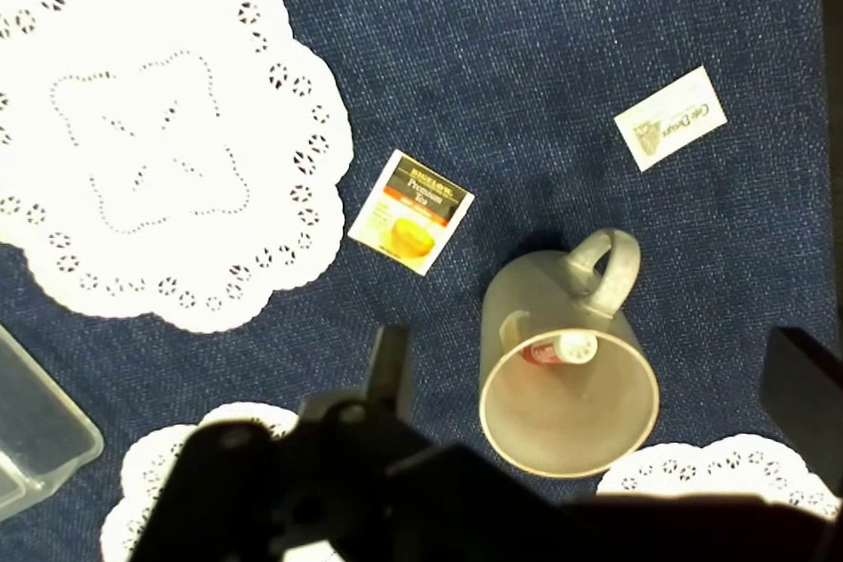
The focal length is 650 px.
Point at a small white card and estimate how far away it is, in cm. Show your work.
Position in the image: (671, 118)
Opposite edges: (627, 145), (715, 93)
Size in pixels = √((715 − 627)² + (145 − 93)²) = 102 px
Actual size ≈ 5.8 cm
Depth = focal length × actual size / size in pixels = 650 × 5.8 / 102 = 37.0 cm
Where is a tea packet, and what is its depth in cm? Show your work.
Position in the image: (410, 214)
Opposite edges: (387, 257), (435, 172)
Size in pixels = √((435 − 387)² + (257 − 172)²) = 98 px
Actual size ≈ 6.3 cm
Depth = focal length × actual size / size in pixels = 650 × 6.3 / 98 = 41.8 cm
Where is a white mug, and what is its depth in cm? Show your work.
Position in the image: (524, 297)
Opposite edges: (548, 250), (579, 477)
Size in pixels = √((579 − 548)² + (477 − 250)²) = 229 px
Actual size ≈ 13.5 cm
Depth = focal length × actual size / size in pixels = 650 × 13.5 / 229 = 38.3 cm
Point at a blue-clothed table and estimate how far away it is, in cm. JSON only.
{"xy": [733, 240], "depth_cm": 42.3}
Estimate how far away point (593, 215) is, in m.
0.414
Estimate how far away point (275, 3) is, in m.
0.360
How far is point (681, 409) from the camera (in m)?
0.476
